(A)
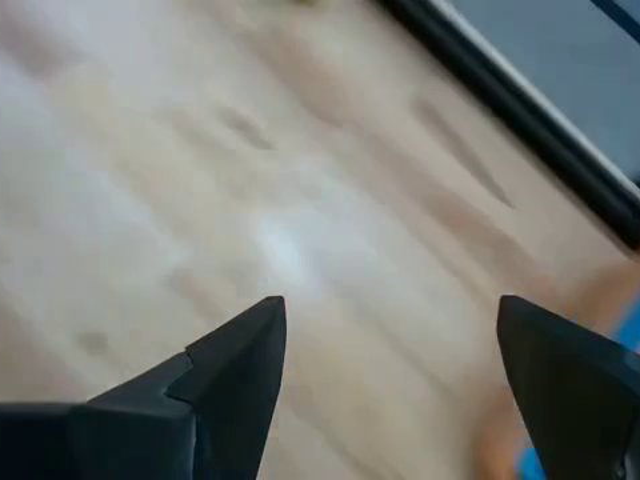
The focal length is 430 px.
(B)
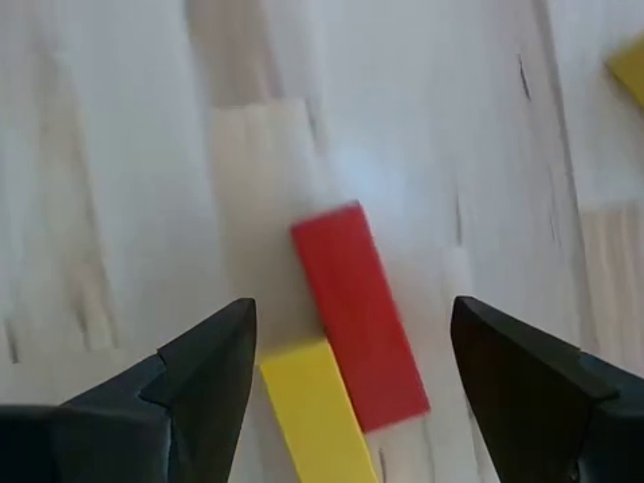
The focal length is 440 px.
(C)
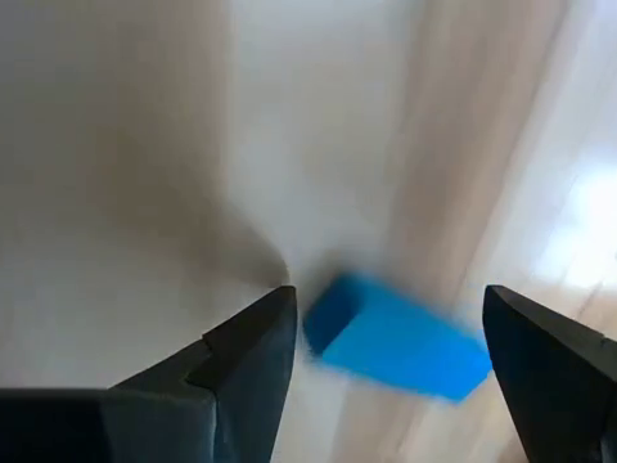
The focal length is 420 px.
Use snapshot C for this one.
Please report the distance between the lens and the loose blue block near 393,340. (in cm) 12.1 cm
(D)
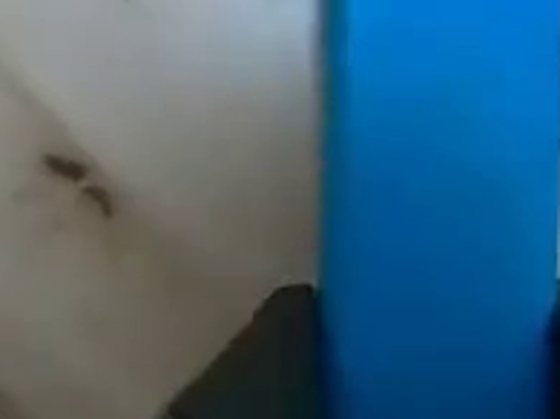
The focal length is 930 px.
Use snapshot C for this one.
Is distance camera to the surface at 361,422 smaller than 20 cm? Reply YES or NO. YES
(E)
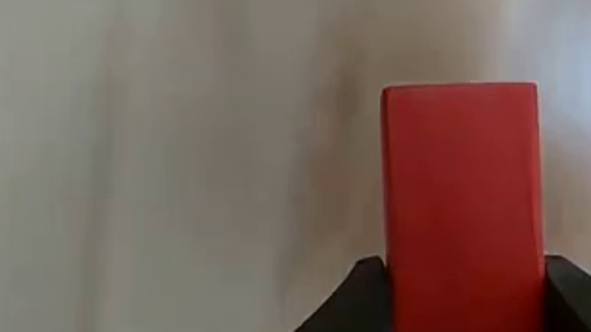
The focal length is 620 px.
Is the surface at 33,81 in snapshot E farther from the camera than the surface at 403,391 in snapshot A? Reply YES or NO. NO
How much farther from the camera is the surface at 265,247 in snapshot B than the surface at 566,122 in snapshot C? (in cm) 4.3 cm
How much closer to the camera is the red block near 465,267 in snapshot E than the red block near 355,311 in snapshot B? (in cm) 5.8 cm
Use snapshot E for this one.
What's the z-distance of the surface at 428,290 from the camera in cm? 8.8 cm
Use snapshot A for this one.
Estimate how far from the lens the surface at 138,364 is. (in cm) 25.4 cm
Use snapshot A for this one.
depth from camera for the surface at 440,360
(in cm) 27.3 cm
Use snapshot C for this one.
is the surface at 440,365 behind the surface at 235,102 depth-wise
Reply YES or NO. YES
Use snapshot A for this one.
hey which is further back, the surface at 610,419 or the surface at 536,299 The surface at 536,299
